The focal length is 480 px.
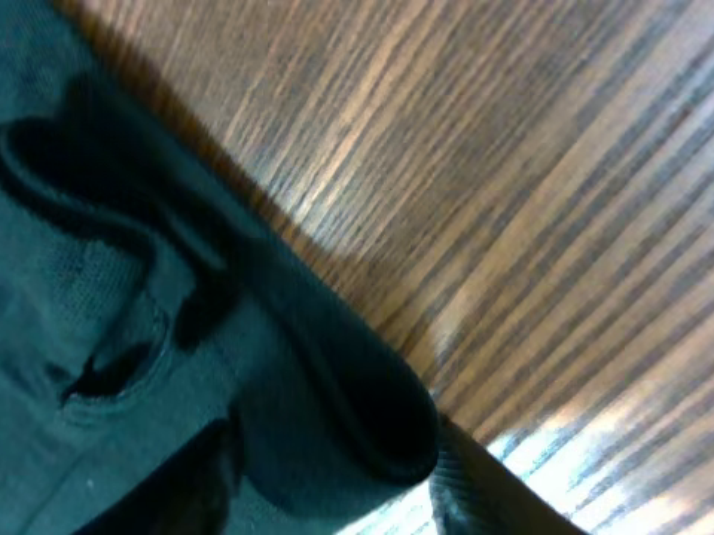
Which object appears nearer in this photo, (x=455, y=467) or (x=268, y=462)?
(x=455, y=467)

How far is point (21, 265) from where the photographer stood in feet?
0.333

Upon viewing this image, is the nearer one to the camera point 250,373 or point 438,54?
point 438,54

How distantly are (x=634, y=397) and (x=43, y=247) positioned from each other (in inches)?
4.55

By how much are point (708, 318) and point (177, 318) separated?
0.307ft

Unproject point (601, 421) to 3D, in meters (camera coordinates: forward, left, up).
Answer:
(0.087, -0.043, -0.027)

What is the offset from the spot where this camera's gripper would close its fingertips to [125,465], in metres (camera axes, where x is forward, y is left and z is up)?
(0.023, 0.053, -0.015)

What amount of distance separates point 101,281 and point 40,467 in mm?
73

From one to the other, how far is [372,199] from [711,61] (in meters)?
0.051

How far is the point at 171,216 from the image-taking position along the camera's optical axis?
91mm

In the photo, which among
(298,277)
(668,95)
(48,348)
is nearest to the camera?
(668,95)

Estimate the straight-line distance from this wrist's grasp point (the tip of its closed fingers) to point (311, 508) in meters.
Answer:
0.019

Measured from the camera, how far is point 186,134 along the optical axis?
0.291 ft

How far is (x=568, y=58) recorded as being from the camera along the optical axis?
0.070m

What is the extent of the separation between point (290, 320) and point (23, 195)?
6.0cm

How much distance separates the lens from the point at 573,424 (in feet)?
0.290

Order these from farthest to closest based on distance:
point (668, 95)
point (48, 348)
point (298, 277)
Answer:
1. point (48, 348)
2. point (298, 277)
3. point (668, 95)

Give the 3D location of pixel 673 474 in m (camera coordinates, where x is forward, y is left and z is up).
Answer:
(0.087, -0.056, -0.037)

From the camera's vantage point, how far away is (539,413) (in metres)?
0.090

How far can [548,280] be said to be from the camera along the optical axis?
0.267 feet

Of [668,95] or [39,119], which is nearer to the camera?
[668,95]

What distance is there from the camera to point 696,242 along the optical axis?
0.074 metres

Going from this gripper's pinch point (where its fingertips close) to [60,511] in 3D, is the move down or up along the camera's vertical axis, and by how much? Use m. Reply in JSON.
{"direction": "down", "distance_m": 0.037}

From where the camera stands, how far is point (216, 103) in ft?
0.280

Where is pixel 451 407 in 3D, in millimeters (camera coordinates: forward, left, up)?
(94, -18, -27)

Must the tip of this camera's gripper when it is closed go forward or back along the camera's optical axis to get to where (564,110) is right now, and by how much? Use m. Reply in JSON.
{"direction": "back", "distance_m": 0.022}
